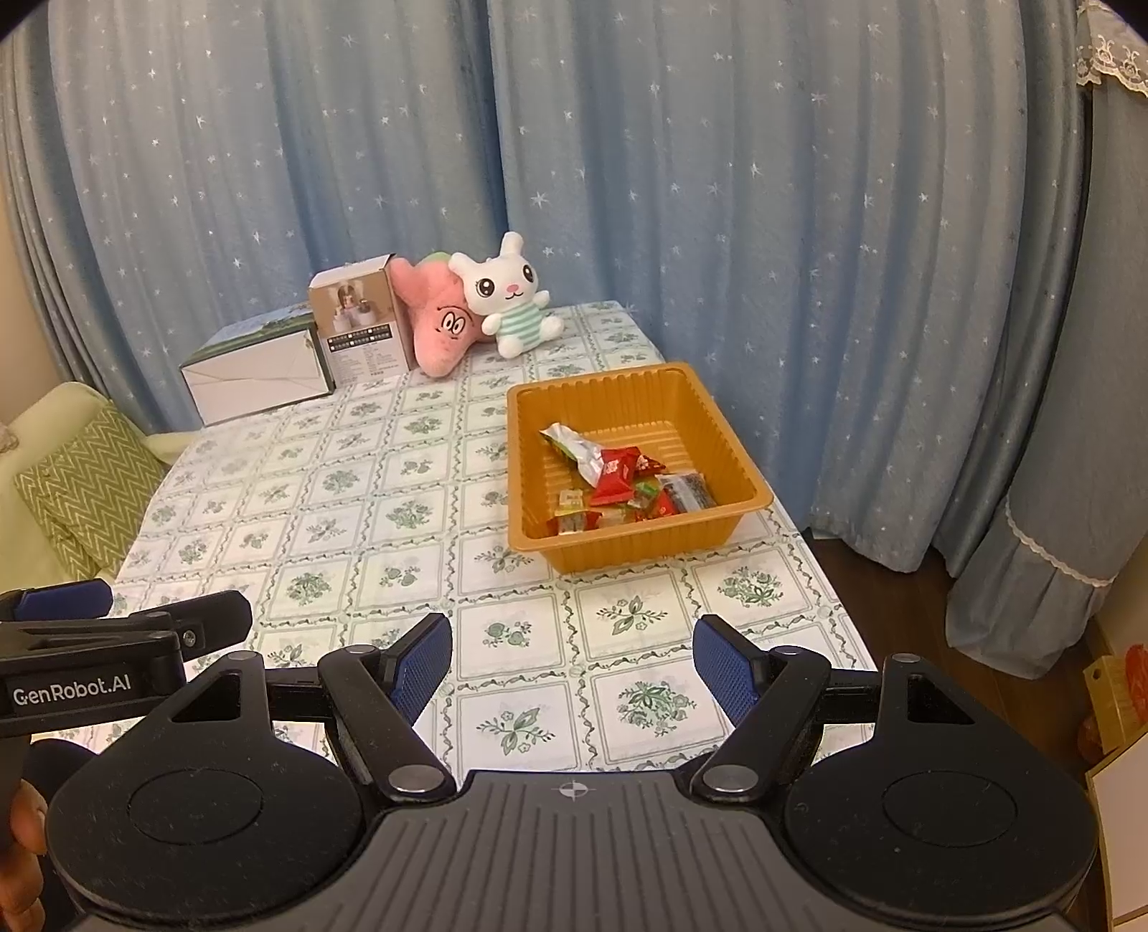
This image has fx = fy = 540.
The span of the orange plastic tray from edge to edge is 0.214 m.
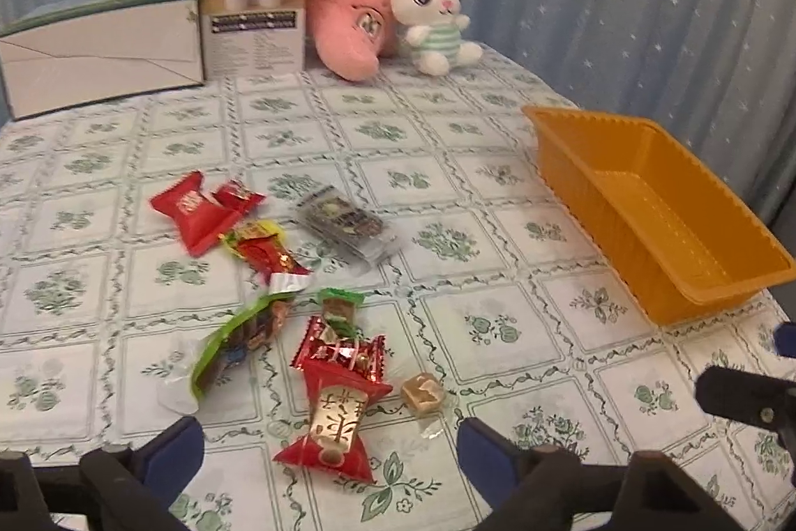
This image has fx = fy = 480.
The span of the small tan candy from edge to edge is 0.024 m.
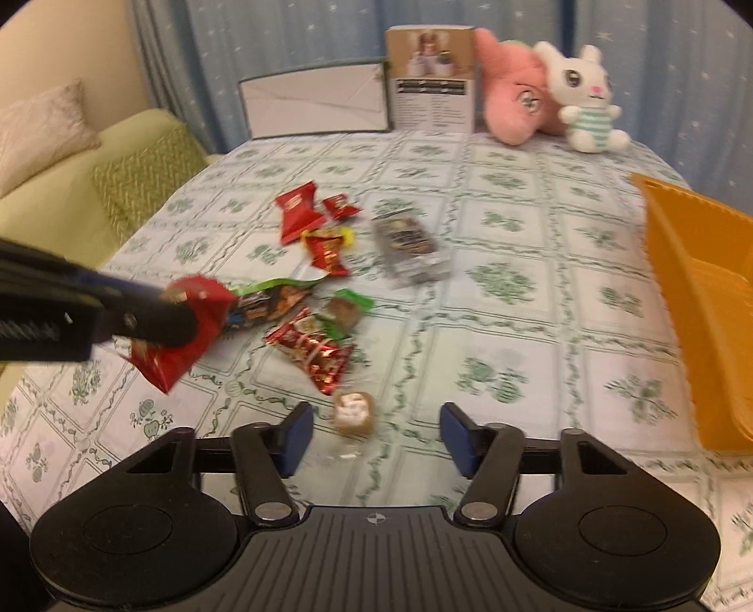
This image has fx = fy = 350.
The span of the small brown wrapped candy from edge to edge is 0.022 m.
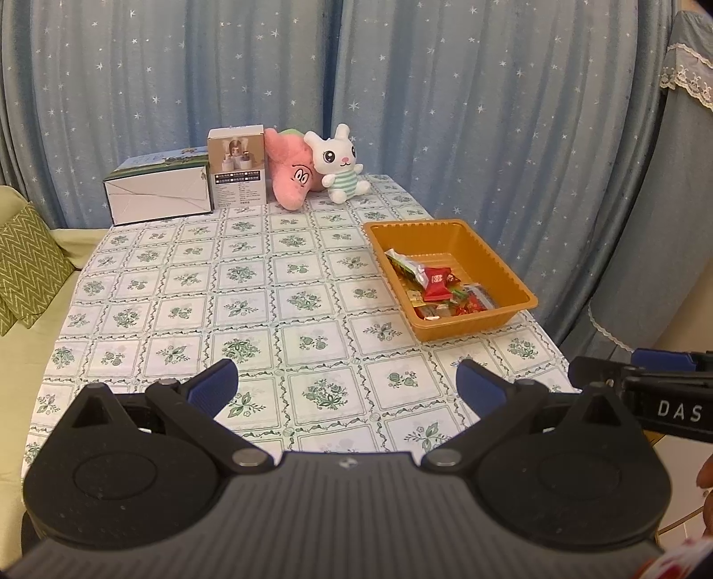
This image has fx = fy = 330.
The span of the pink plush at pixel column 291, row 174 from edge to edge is 0.107 m.
